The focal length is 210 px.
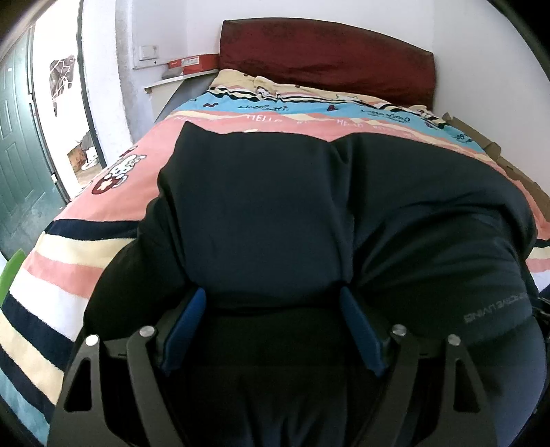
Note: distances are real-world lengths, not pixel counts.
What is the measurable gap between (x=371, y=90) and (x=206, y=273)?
1.400 metres

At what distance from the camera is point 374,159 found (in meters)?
0.116

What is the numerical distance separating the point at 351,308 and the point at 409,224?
0.214 ft

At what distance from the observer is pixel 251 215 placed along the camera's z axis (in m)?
0.115

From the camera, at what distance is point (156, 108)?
2.800 feet

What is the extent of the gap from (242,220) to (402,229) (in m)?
0.096

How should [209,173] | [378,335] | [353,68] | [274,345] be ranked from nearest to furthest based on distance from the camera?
[378,335]
[274,345]
[209,173]
[353,68]

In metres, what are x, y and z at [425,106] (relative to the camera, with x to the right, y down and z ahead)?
(1.029, -0.844, 0.951)

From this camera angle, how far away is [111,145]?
30.44 inches

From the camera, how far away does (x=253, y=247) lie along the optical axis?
4.43 inches

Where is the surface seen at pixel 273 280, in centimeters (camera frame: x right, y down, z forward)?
(0.1, 2.6, 11.1)

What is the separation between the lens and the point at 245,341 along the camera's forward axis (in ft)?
0.314

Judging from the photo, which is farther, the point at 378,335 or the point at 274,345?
the point at 274,345

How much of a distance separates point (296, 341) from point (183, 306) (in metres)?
0.058

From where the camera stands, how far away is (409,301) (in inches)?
4.01

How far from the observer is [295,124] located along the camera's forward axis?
19.83 inches

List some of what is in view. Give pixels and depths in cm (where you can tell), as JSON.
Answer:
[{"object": "bed", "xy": [69, 261]}, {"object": "jacket", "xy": [261, 220], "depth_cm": 11.4}, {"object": "doorway", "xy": [58, 113]}]

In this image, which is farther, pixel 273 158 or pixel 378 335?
pixel 273 158
